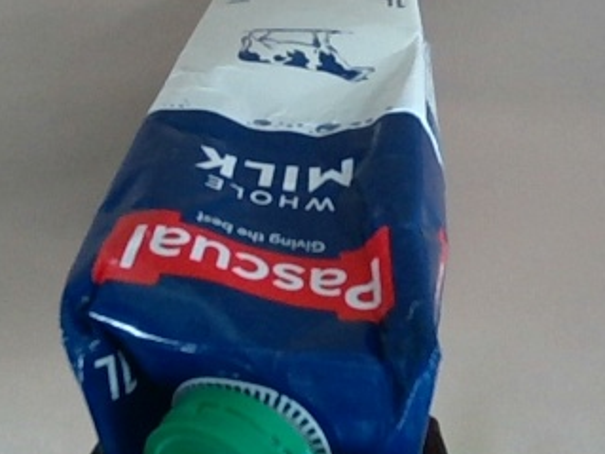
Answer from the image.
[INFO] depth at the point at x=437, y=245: 146 mm.
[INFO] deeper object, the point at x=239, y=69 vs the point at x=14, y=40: The point at x=14, y=40.
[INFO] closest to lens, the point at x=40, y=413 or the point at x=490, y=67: The point at x=490, y=67.
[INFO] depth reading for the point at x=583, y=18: 346 mm.
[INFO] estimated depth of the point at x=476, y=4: 345 mm.
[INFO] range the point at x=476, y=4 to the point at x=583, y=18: 52 mm.
